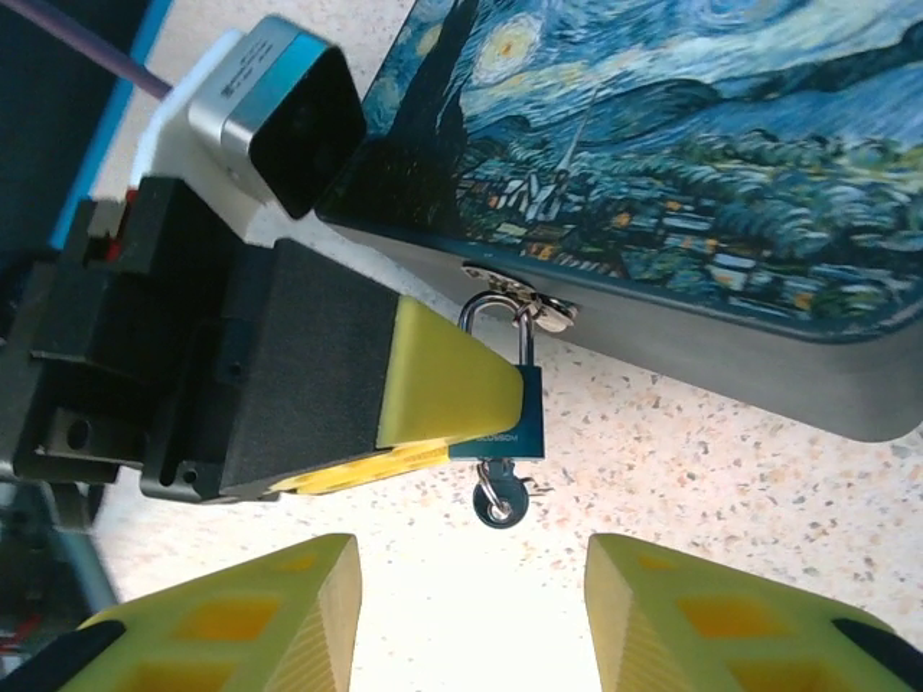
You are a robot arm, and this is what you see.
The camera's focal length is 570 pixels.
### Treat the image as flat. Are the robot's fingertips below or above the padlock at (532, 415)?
Below

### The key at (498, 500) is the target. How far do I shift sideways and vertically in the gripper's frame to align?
Right 0.7 cm, then down 2.4 cm

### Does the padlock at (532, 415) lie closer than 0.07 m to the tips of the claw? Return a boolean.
True

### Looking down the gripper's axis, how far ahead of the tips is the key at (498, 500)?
4.2 cm

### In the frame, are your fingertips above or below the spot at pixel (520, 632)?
Above

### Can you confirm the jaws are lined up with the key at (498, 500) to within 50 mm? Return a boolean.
True

